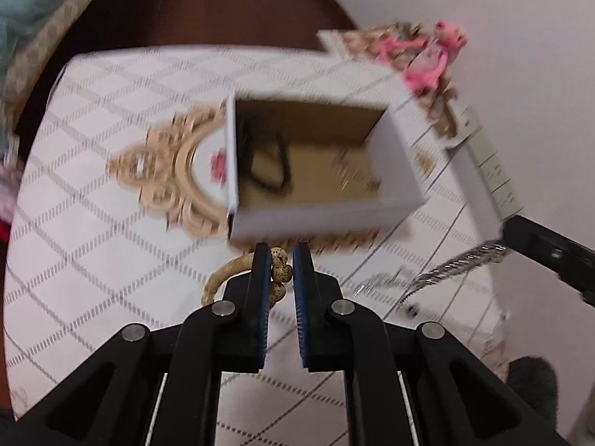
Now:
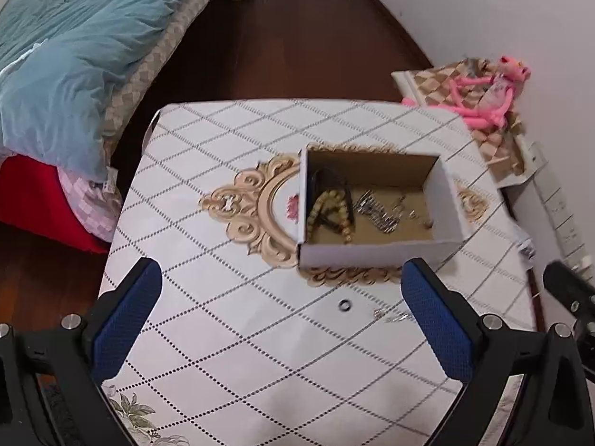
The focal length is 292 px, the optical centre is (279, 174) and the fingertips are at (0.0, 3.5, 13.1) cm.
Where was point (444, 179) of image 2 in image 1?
[393, 133]
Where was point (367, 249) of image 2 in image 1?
[310, 213]
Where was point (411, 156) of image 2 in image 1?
[353, 108]
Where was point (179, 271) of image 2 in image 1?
[87, 254]
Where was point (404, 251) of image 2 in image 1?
[353, 214]
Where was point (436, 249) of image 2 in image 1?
[387, 212]
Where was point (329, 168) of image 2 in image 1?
[259, 117]
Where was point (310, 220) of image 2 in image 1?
[240, 182]
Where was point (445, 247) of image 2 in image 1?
[396, 209]
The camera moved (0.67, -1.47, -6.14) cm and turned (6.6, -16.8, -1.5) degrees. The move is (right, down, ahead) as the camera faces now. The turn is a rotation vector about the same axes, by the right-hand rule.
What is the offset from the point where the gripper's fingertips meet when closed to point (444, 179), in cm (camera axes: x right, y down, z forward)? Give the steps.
Match in image 1: (393, 133)
Lens distortion: too large to triangulate
Estimated depth ≈ 31.1 cm
Right of the camera ≈ 19.9 cm
Down from the camera ≈ 0.6 cm
From the fingertips = (right, down, depth) - fingertips = (19.9, 0.6, 31.1) - (0.0, 3.5, 13.1) = (19.9, -2.9, 18.0) cm
If I closed now, would that point be between the fingertips? no
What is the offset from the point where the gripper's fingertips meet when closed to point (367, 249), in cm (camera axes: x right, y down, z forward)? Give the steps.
Match in image 1: (310, 213)
Lens distortion: too large to triangulate
Estimated depth ≈ 26.5 cm
Right of the camera ≈ 8.5 cm
Down from the camera ≈ 7.2 cm
From the fingertips = (right, down, depth) - fingertips = (8.5, 7.2, 26.5) - (0.0, 3.5, 13.1) = (8.5, 3.7, 13.4) cm
If I closed now, would that point be between the fingertips? no
